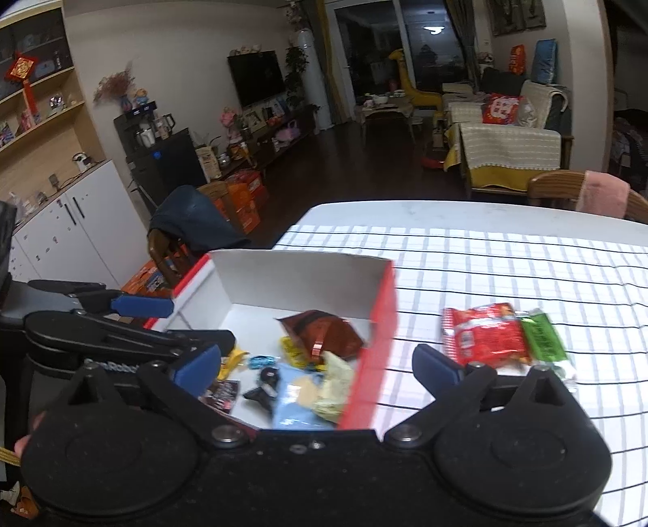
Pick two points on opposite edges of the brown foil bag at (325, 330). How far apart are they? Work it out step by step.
True size ≈ 5.6 cm
Endpoints: (301, 349), (341, 318)
Size in the image = √((341 − 301)² + (349 − 318)²) = 51 px
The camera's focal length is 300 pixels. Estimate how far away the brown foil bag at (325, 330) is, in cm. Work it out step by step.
Depth = focal length × true size ÷ size in the image = 300 × 5.6 ÷ 51 = 32.9 cm
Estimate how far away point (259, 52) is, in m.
3.129
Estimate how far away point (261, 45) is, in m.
3.162
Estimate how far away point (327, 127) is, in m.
4.412
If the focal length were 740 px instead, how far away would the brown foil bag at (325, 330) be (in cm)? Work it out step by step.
Depth = focal length × true size ÷ size in the image = 740 × 5.6 ÷ 51 = 81.3 cm
